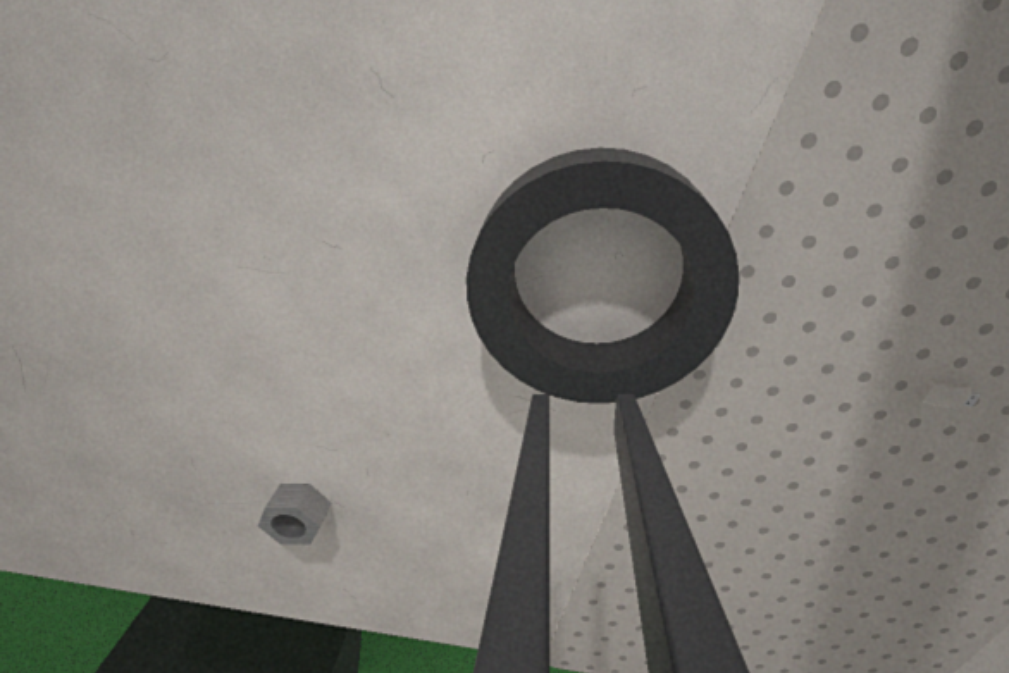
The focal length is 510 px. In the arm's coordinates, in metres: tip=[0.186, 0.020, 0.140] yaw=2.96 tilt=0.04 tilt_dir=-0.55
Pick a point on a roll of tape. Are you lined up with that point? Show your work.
Roll of tape: pixel (631, 355)
Spot straight below the gripper: (578, 278)
Gap right in the image ≈ 0.025 m
Gap up in the image ≈ -0.031 m
Image right, in the arm's axes = (cos(yaw), sin(yaw)) = (cos(2.96), sin(2.96)) = (-0.984, 0.181)
Image up, in the arm's axes = (-sin(yaw), cos(yaw)) = (-0.181, -0.984)
Move = gap right × image right + gap up × image up = 0.025 × (-0.984, 0.181) + (-0.031) × (-0.181, -0.984) = (-0.019, 0.035) m
Target = tip + move = (0.186, 0.020) + (-0.019, 0.035) = (0.167, 0.055) m
Distance to move = √((-0.019)² + 0.035²) = 0.040 m
Lined up (within 0.02 m)? 0.040 ≥ 0.02, so no
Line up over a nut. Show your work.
Nut: pixel (300, 506)
Spot straight below the gripper: (578, 278)
Gap right in the image ≈ -0.154 m
Gap up in the image ≈ -0.141 m
Image right, in the arm's axes = (cos(yaw), sin(yaw)) = (cos(2.96), sin(2.96)) = (-0.984, 0.181)
Image up, in the arm's axes = (-sin(yaw), cos(yaw)) = (-0.181, -0.984)
Move = gap right × image right + gap up × image up = -0.154 × (-0.984, 0.181) + (-0.141) × (-0.181, -0.984) = (0.177, 0.111) m
Target = tip + move = (0.186, 0.020) + (0.177, 0.111) = (0.363, 0.131) m
Distance to move = √(0.177² + 0.111²) = 0.209 m
Lined up already (within 0.02 m)? 0.209 ≥ 0.02, so no
